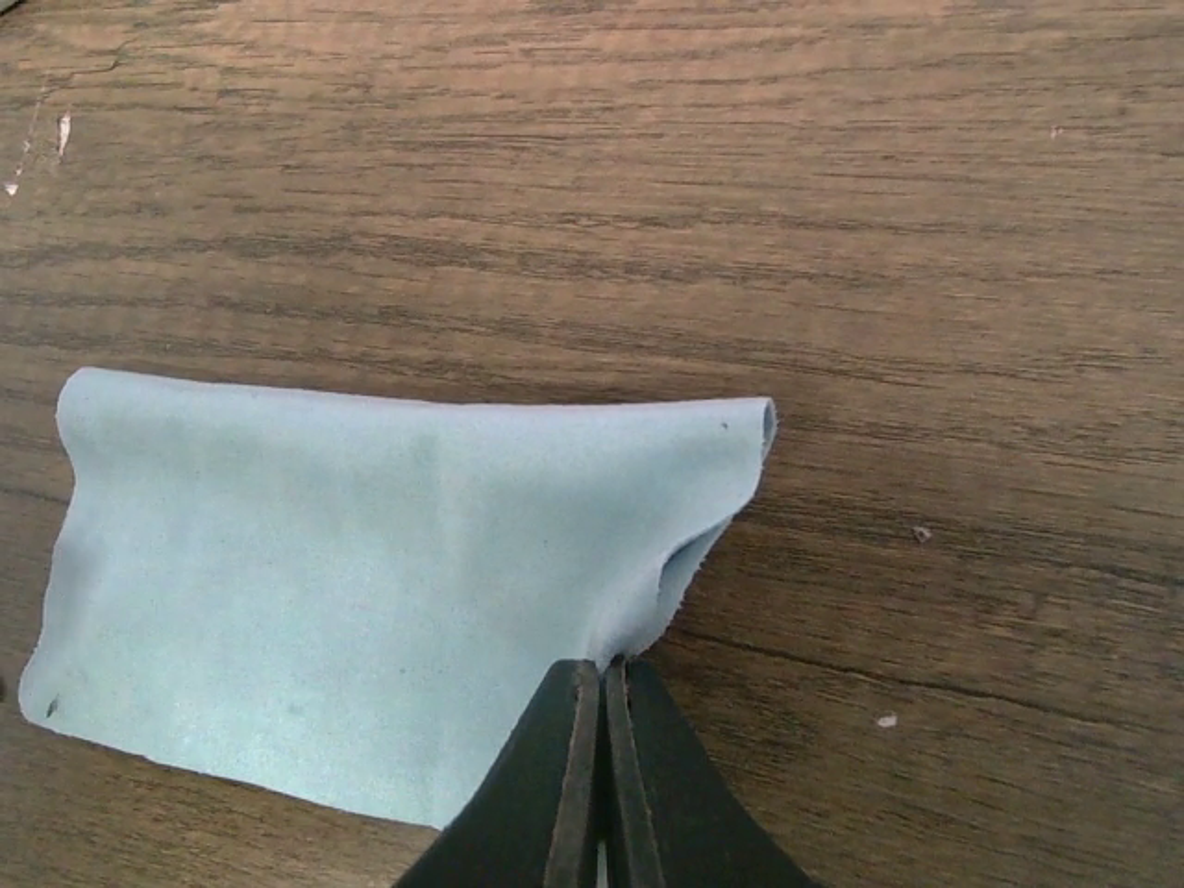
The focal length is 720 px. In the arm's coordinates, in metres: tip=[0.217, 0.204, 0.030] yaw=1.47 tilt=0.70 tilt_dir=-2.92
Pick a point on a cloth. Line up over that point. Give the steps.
Cloth: pixel (319, 592)
Going straight down, the gripper lands at: (600, 704)
Offset right in the picture: about -0.055 m
Offset up in the picture: about 0.015 m
Picture right, in the arm's axes = (cos(yaw), sin(yaw)) = (cos(1.47), sin(1.47)) = (0.101, 0.995)
Picture up, in the arm's axes = (-sin(yaw), cos(yaw)) = (-0.995, 0.101)
Move = offset right * picture right + offset up * picture up = -0.055 * (0.101, 0.995) + 0.015 * (-0.995, 0.101) = (-0.020, -0.053) m
Goal = tip + move = (0.217, 0.204) + (-0.020, -0.053) = (0.197, 0.151) m
Length of the move = sqrt((-0.020)^2 + (-0.053)^2) = 0.057 m
Lined up before moving (within 0.02 m)? 0.057 >= 0.02, so no
